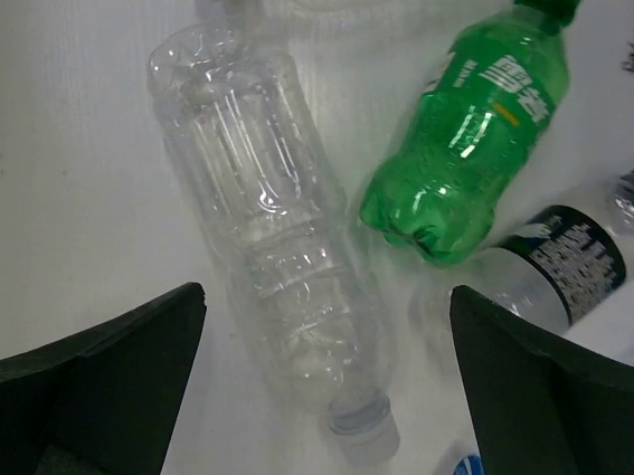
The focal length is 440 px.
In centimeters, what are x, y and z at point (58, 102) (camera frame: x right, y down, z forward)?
(-12.4, -6.5, 21.6)

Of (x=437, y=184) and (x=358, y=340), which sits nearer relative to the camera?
(x=437, y=184)

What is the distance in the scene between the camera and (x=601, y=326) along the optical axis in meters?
0.264

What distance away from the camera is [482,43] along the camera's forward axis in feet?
0.630

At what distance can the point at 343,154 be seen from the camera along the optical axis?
0.235 metres

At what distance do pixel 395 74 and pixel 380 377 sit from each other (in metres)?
0.169

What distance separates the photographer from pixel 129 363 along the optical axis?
0.102 metres

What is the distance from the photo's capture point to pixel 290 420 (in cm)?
24.3

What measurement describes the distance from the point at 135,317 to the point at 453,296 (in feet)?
0.323

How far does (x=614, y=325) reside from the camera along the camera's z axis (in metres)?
0.265

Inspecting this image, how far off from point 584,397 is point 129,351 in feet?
0.301

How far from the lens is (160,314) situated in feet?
0.388

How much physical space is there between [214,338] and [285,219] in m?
0.073

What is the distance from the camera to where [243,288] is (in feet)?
0.768

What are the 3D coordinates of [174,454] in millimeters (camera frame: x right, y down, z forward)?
(-76, 116, 237)

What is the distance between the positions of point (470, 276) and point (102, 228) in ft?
0.597

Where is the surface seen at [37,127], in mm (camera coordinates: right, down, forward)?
(-133, -52, 216)

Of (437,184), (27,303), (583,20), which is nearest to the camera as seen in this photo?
(437,184)

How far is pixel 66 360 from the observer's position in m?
0.085

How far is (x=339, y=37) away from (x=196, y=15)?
2.86 inches

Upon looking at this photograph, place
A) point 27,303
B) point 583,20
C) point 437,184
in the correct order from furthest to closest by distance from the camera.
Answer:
point 583,20
point 27,303
point 437,184

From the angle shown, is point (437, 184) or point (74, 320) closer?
point (437, 184)

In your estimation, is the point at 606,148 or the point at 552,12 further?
the point at 606,148
